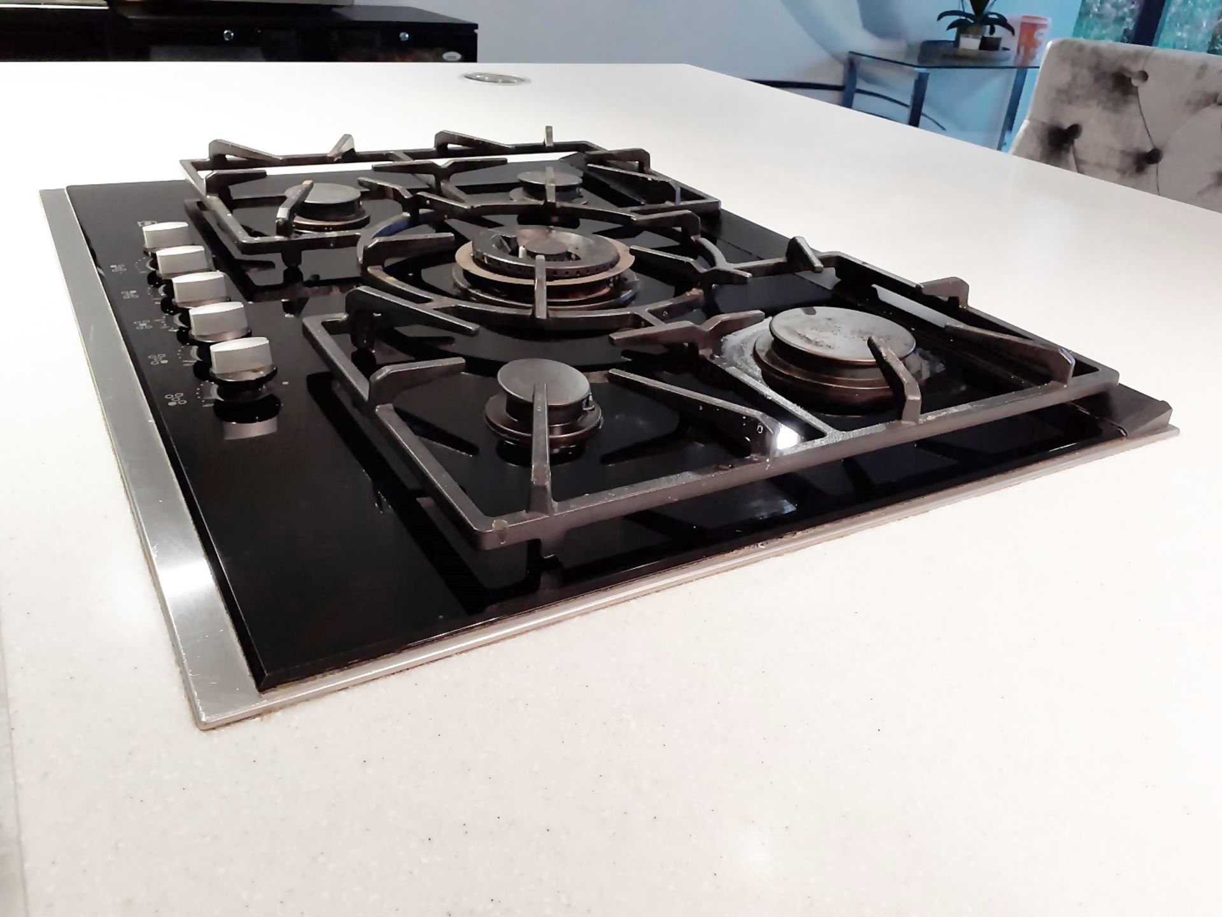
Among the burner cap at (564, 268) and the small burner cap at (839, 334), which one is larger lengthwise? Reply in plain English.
That's the burner cap.

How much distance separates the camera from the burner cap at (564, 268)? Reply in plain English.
About 93.8 cm.

